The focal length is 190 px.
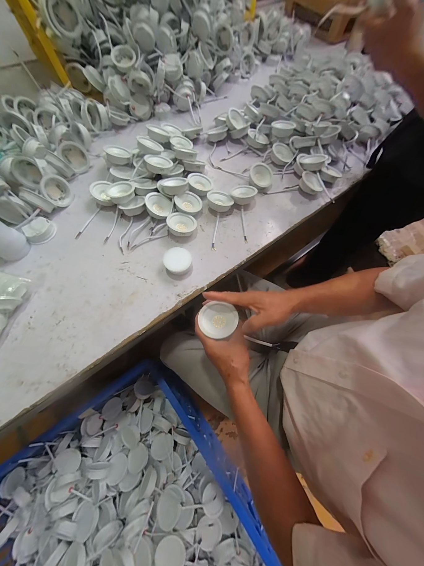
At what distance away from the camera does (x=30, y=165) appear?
1.637 feet

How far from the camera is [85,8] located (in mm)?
553

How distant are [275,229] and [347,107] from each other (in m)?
0.55

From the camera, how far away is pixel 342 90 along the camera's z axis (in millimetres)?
630

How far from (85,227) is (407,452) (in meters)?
0.65

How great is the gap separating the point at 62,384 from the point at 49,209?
16.00 inches

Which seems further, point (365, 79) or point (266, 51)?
point (266, 51)

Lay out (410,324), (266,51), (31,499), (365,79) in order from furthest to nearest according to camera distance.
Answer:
(266,51), (365,79), (31,499), (410,324)

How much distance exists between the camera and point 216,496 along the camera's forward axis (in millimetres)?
578

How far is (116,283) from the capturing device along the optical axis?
43.4 cm

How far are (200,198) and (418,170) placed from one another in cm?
56.3

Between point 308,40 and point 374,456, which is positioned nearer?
point 374,456

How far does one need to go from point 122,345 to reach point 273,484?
327 mm

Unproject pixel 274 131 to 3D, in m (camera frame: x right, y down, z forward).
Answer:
(0.193, -0.465, 0.591)

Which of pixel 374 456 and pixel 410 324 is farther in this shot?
pixel 410 324

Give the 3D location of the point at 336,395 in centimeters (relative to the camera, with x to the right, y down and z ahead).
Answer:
(17.3, 15.6, 26.7)

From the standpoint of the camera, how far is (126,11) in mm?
614

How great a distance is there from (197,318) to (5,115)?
2.622ft

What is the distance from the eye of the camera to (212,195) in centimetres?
51.6

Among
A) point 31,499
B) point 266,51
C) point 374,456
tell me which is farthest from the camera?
point 266,51

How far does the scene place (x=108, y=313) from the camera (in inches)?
16.02

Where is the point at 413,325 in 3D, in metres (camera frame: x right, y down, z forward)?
(0.235, 0.049, 0.224)

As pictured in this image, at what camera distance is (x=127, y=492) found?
599 millimetres
